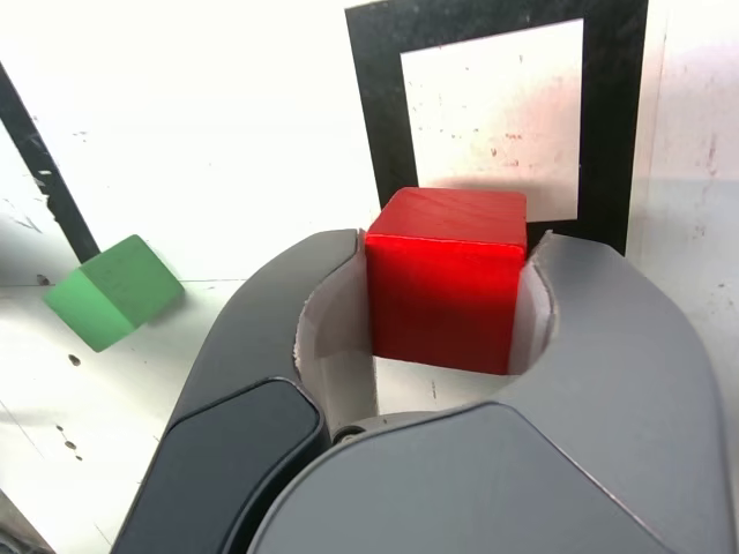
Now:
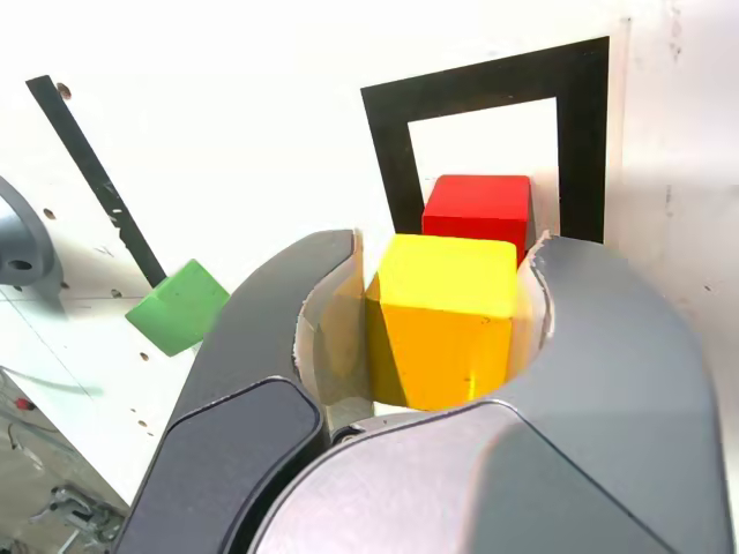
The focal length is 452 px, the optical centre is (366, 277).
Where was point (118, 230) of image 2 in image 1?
[46, 197]
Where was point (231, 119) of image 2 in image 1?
[186, 51]
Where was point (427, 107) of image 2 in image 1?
[425, 34]
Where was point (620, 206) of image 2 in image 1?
[653, 163]
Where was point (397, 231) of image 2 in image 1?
[384, 200]
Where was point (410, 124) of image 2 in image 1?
[403, 55]
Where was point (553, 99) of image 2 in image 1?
[580, 23]
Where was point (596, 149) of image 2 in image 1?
[628, 88]
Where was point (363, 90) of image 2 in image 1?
[348, 12]
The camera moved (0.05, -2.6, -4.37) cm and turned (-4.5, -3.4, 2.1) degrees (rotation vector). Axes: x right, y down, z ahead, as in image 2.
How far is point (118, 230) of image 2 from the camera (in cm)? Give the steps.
Same point in image 1: (46, 197)
Lens distortion: small
Without the rotation = (46, 197) rotated by (4.5, 3.4, -2.1) degrees = (77, 175)
Shift in y = 175 - 230 = -55 px
Pixels from centre = 175 - 277 = -102 px
Depth = (focal length * move down - pixels from centre * move ahead) / shift = (452 * (-2.6) - (-102) * (-4.37)) / (-55) = (-1175.2 - 445.74) / (-55) = -1620.94 / (-55) = 29.5 cm
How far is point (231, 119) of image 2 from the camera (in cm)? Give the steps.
Same point in image 1: (186, 51)
Lens distortion: small
Without the rotation = (186, 51) rotated by (4.5, 3.4, -2.1) degrees = (201, 17)
Shift in y = 17 - 119 = -102 px
Pixels from centre = 17 - 277 = -260 px
Depth = (focal length * move down - pixels from centre * move ahead) / shift = (452 * (-2.6) - (-260) * (-4.37)) / (-102) = (-1175.2 - 1136.2) / (-102) = -2311.4 / (-102) = 22.7 cm
